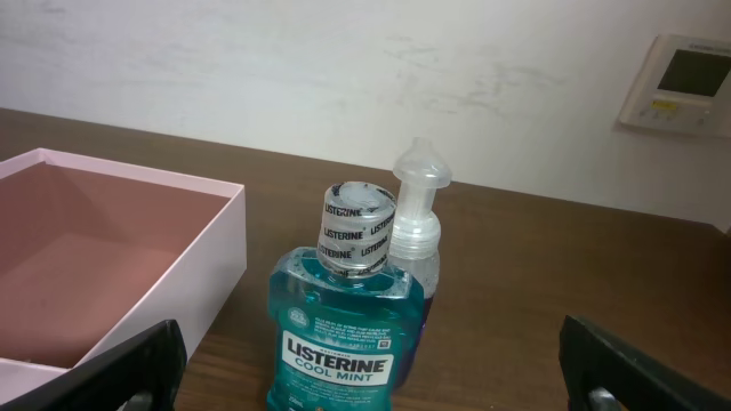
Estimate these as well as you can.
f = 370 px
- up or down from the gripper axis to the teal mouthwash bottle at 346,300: down
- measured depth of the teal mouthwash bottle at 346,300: 16 cm
